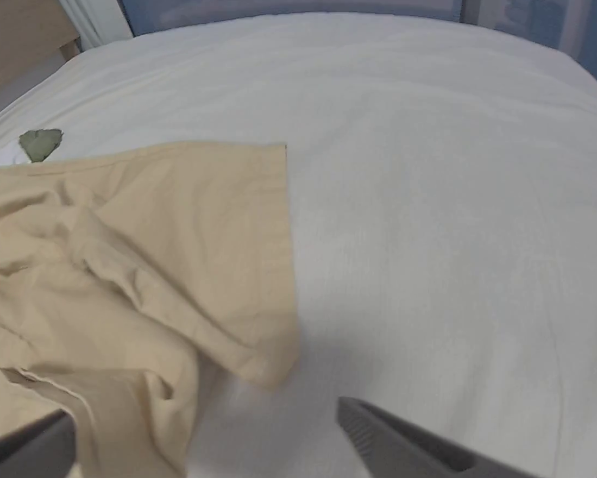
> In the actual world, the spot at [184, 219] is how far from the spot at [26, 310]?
15.2cm
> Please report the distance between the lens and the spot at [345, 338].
16.2cm
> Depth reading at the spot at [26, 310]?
14.4cm
